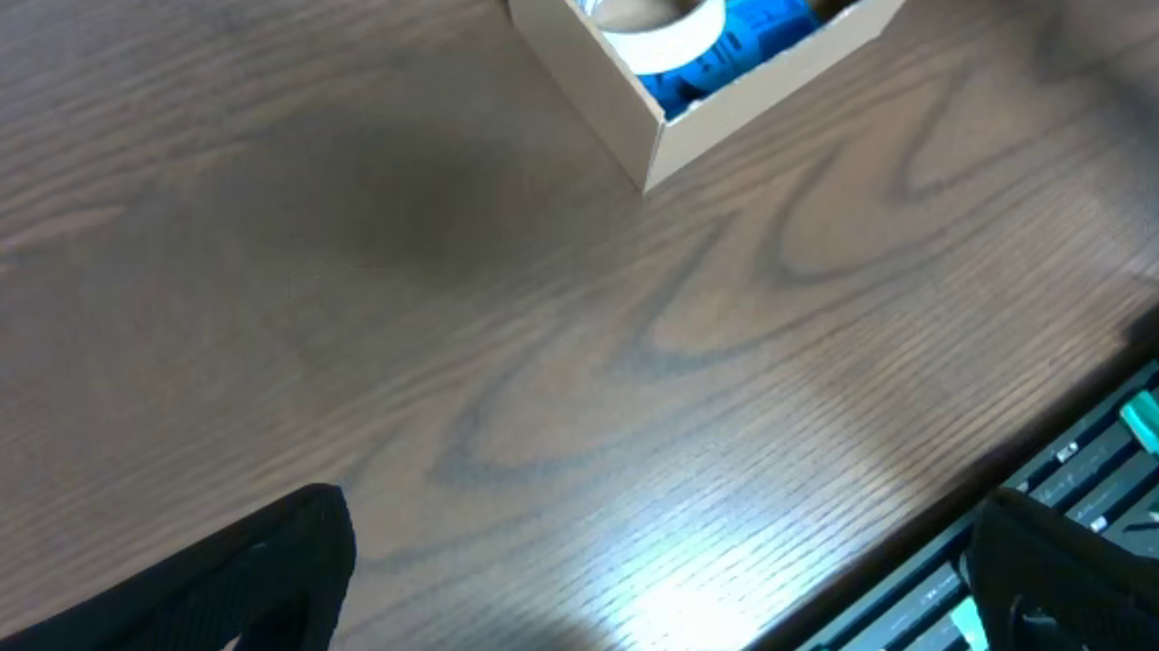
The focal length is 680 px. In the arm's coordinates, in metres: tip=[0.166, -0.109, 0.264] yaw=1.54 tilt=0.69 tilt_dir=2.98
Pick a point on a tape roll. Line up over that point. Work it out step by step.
Tape roll: pixel (658, 48)
Spot straight below the gripper: (599, 461)
Gap right in the picture ≈ 0.023 m
Gap up in the picture ≈ 0.217 m
Picture right, in the arm's axes = (cos(yaw), sin(yaw)) = (cos(1.54), sin(1.54)) = (0.031, 1.000)
Picture up, in the arm's axes = (-sin(yaw), cos(yaw)) = (-1.000, 0.031)
Move = gap right * picture right + gap up * picture up = 0.023 * (0.031, 1.000) + 0.217 * (-1.000, 0.031) = (-0.216, 0.030) m
Goal = tip + move = (0.166, -0.109) + (-0.216, 0.030) = (-0.050, -0.079) m
Length of the move = sqrt((-0.216)^2 + 0.030^2) = 0.218 m
Lined up before moving (within 0.02 m)? 0.218 >= 0.02, so no
